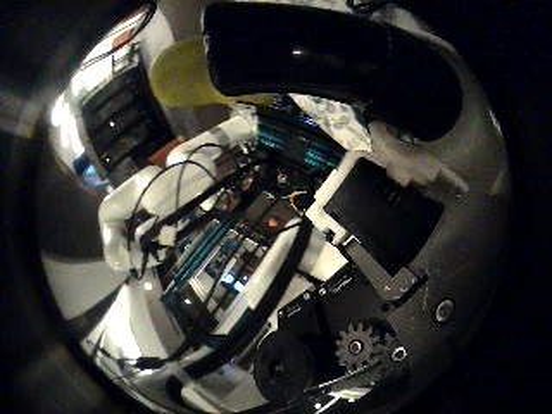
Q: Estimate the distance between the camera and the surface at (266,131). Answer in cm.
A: Around 44.6 cm
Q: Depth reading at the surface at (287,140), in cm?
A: Around 43.2 cm
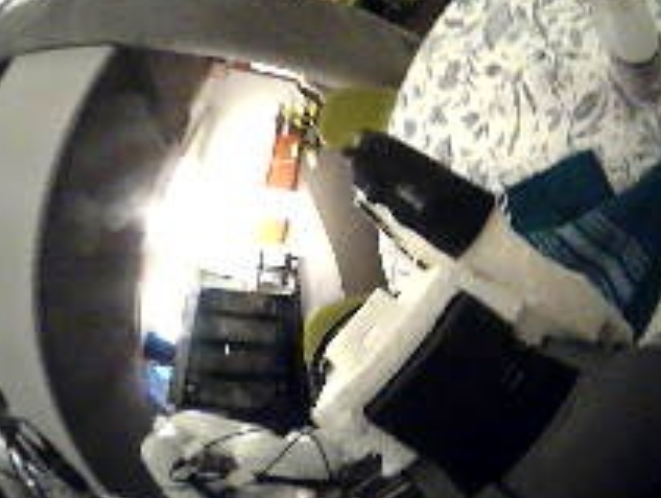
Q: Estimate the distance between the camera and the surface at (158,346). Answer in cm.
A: Around 320.9 cm
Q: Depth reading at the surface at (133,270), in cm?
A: Around 231.2 cm
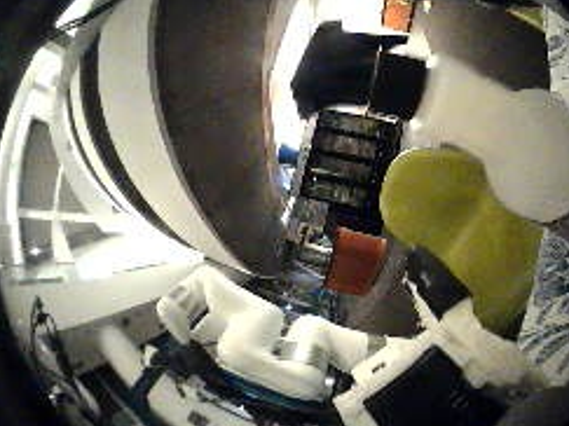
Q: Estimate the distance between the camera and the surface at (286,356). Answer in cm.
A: Around 26.0 cm
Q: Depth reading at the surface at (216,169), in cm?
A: Around 216.4 cm
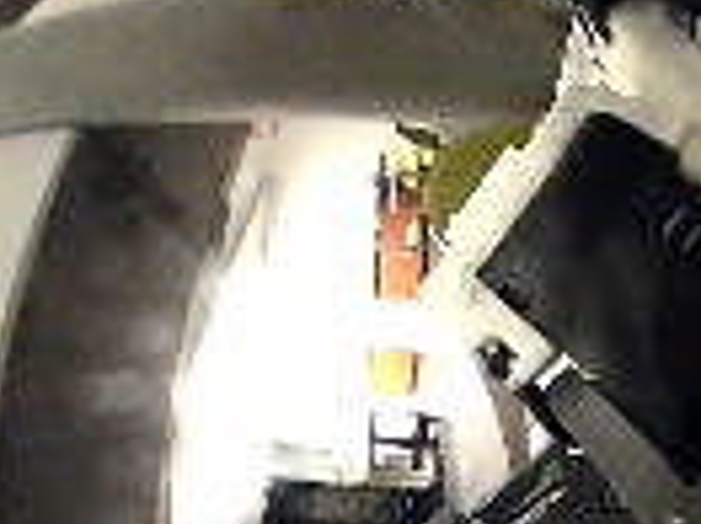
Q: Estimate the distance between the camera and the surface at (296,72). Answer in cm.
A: Around 148.6 cm
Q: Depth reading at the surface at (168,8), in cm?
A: Around 138.6 cm
